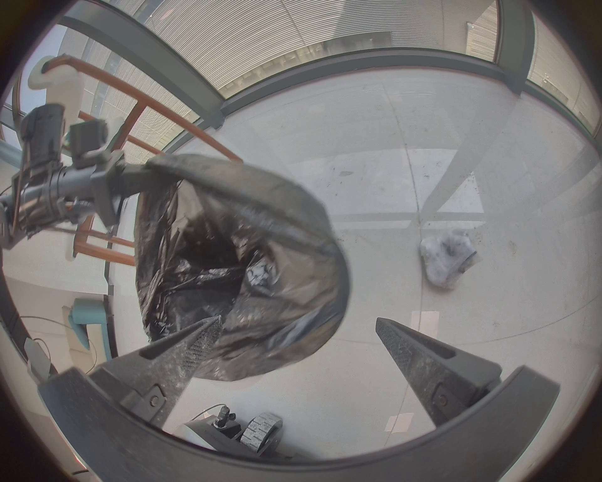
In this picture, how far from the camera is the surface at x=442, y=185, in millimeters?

Maybe 286 millimeters.

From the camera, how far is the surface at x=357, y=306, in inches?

Depth: 12.6 inches.

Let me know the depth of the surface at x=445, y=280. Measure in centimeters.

Somewhere near 23.2 centimeters.

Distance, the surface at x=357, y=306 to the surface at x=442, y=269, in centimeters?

Looks like 18.3 centimeters.

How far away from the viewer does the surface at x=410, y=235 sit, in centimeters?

Roughly 30.3 centimeters.

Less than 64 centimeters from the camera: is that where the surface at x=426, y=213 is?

Yes.

